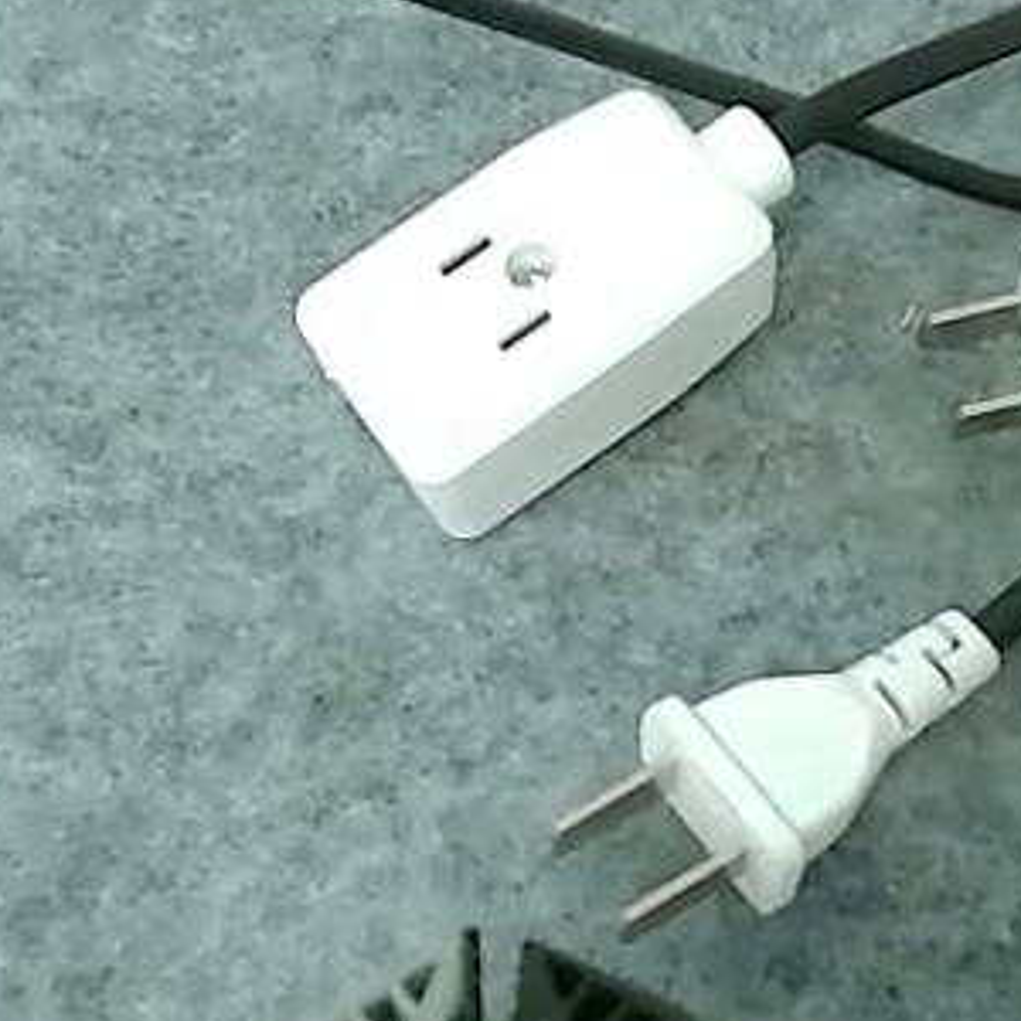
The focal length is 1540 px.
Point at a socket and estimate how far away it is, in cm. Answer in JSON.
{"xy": [546, 304], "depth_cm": 15.0}
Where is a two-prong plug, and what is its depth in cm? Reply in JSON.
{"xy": [764, 781], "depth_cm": 14.2}
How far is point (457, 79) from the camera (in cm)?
17.3
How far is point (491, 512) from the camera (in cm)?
15.7
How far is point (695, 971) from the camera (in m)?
0.15
